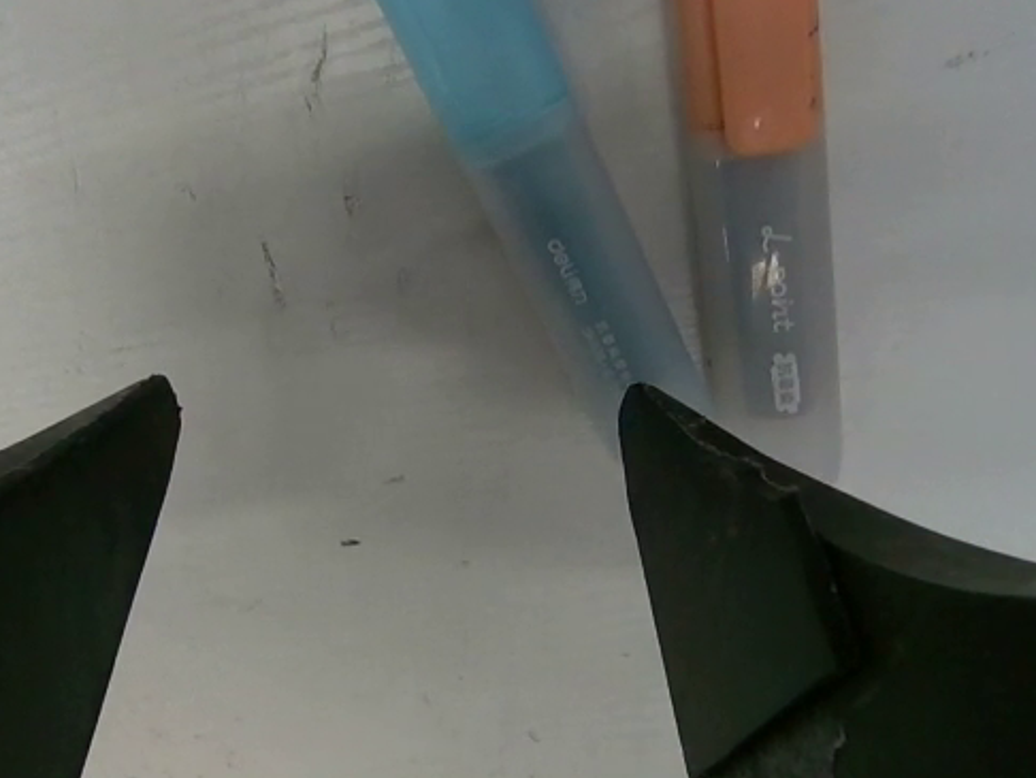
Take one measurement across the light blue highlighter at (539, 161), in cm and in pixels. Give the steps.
True size ≈ 2.2 cm
Edges: (481, 191), (589, 137)
Size in the image = √((589 - 481)² + (191 - 137)²) = 121 px
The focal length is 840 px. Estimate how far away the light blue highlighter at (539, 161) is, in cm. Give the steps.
Distance = focal length × true size / size in the image = 840 × 2.2 / 121 = 15.3 cm
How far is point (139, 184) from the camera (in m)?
0.176
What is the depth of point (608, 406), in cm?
17.0
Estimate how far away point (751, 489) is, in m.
0.095
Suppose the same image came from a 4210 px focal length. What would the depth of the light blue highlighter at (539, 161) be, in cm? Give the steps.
Distance = focal length × true size / size in the image = 4210 × 2.2 / 121 = 76.5 cm
